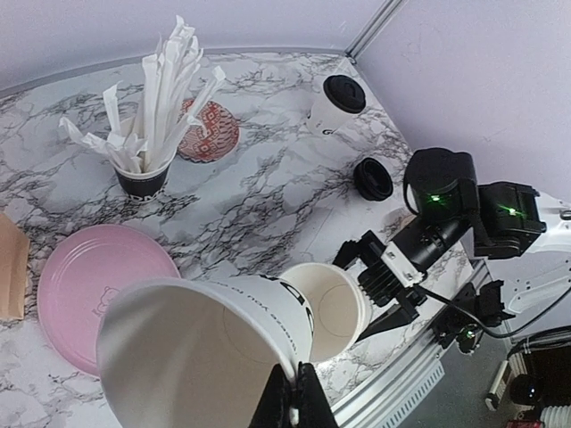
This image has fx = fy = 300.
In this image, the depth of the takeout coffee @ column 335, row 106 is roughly 50.4 cm.
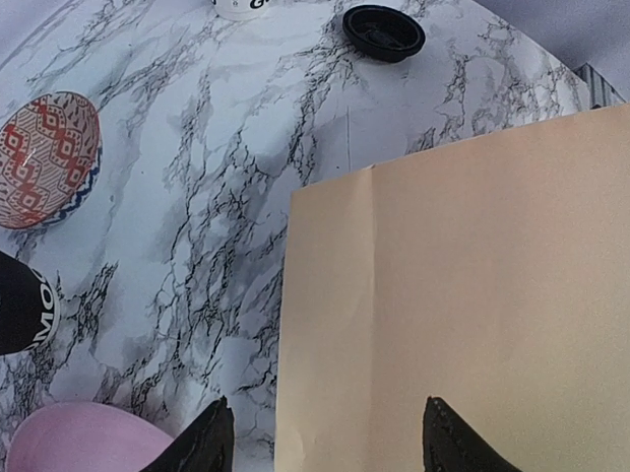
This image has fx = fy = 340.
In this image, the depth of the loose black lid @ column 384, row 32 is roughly 33.3 cm.
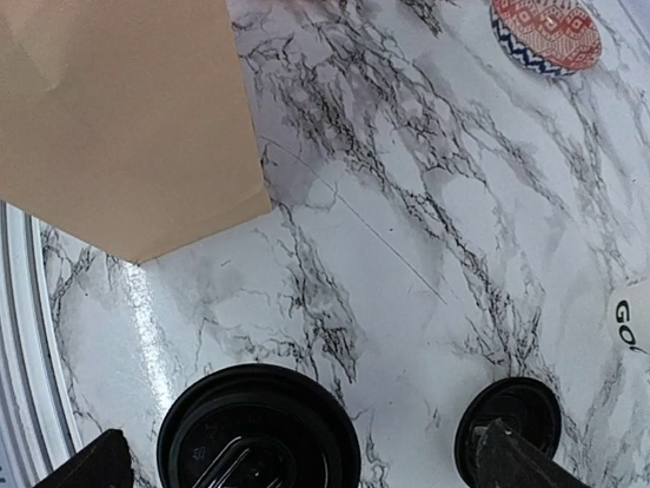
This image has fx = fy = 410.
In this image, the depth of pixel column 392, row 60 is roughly 32.7 cm.
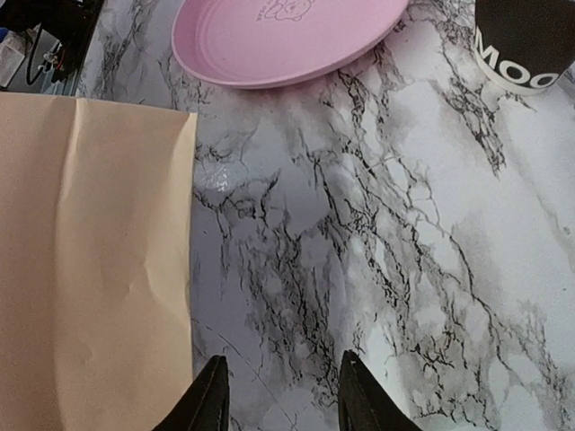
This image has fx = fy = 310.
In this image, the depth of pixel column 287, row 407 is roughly 15.9 cm.
